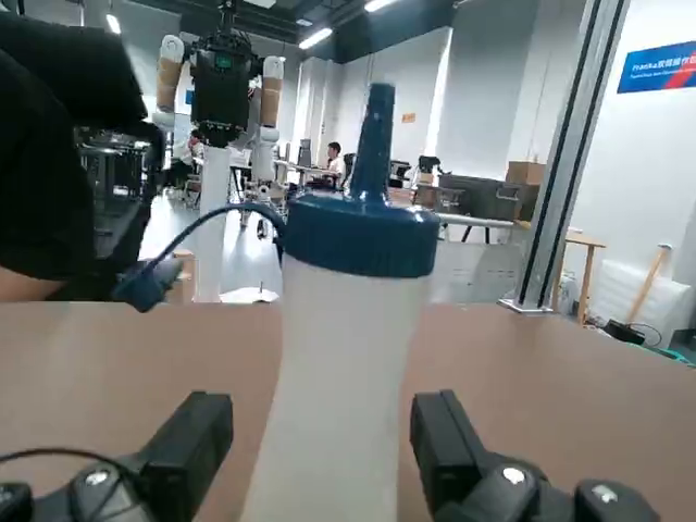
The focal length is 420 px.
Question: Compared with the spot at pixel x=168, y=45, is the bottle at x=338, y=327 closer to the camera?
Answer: Yep

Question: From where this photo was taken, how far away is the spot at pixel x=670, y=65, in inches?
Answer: Maybe 113.8 inches.

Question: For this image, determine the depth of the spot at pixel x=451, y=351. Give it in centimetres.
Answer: About 43.5 centimetres.

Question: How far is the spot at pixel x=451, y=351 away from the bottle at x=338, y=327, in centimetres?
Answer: That's roughly 33.7 centimetres.

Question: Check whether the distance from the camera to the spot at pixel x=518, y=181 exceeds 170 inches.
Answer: Nope

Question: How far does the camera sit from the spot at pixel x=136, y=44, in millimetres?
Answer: About 6228 millimetres from the camera.

